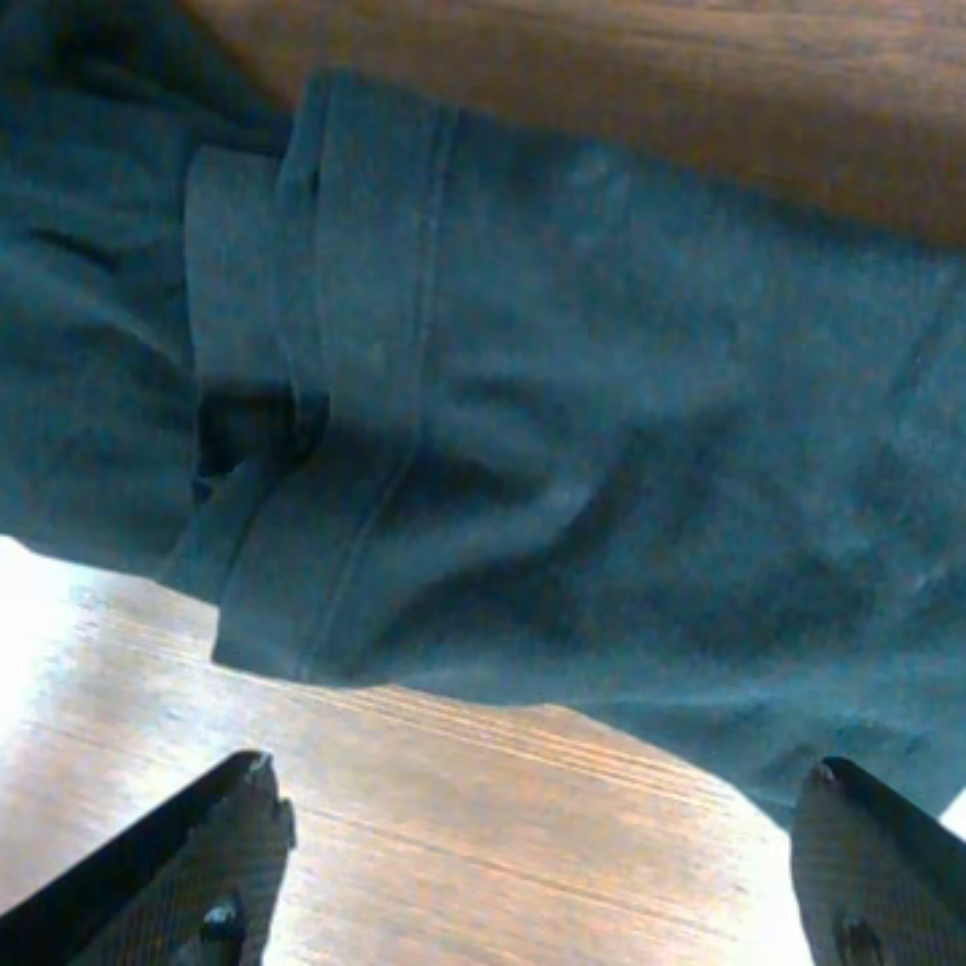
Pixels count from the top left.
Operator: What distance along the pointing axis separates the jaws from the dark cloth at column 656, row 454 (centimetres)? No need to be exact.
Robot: 11 centimetres
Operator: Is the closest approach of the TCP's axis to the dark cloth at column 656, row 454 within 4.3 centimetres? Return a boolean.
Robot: True
